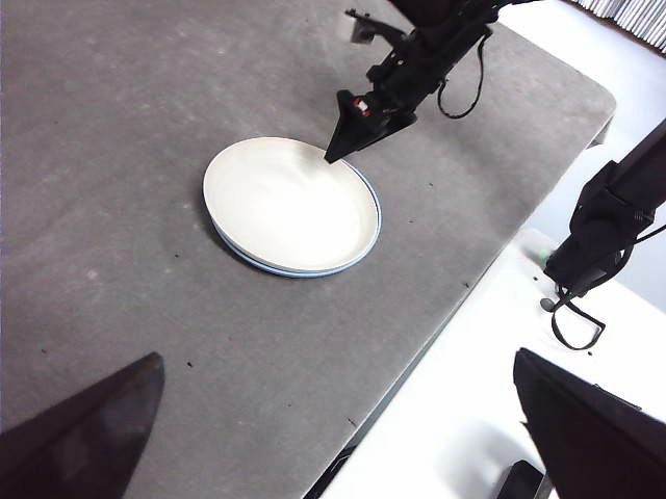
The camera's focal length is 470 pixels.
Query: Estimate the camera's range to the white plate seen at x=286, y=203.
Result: 56.1 centimeters
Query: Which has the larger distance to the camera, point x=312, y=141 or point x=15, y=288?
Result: Point x=312, y=141
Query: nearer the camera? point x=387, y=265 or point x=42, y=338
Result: Point x=42, y=338
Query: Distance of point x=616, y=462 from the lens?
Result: 8.2 centimeters
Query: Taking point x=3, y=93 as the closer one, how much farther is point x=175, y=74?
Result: 8.9 centimeters
